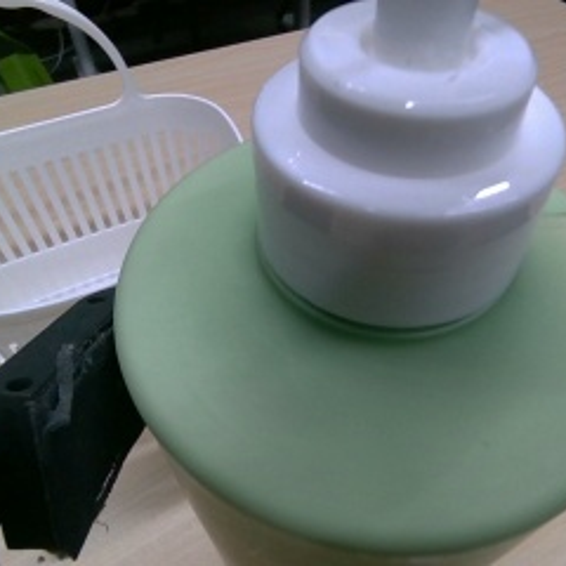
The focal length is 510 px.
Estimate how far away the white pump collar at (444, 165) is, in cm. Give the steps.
Actual size ≈ 3.2 cm
Edges: (255, 165), (560, 165)
Apparent size = 560 - 255 = 305 px
Distance = focal length · actual size / apparent size = 510 · 3.2 / 305 = 5.4 cm
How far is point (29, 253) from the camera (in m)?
0.276
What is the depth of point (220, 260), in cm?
7.2
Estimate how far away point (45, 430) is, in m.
0.062
